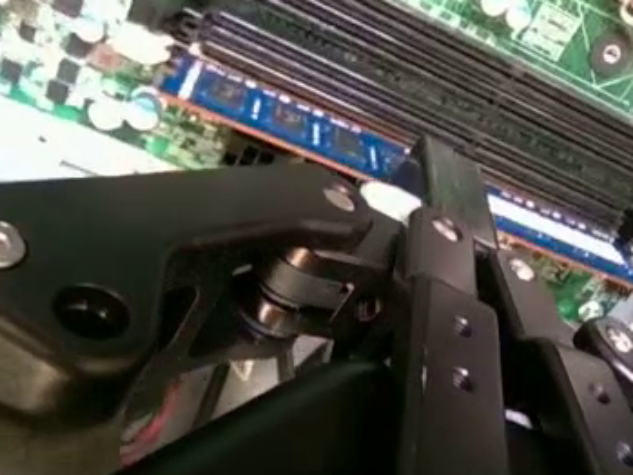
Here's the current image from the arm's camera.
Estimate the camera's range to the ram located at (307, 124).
17.9 cm.
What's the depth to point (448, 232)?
12.3 cm.
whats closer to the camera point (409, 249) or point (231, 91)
Point (409, 249).
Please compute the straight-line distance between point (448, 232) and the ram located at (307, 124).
6.7 cm.
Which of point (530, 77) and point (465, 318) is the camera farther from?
Point (530, 77).
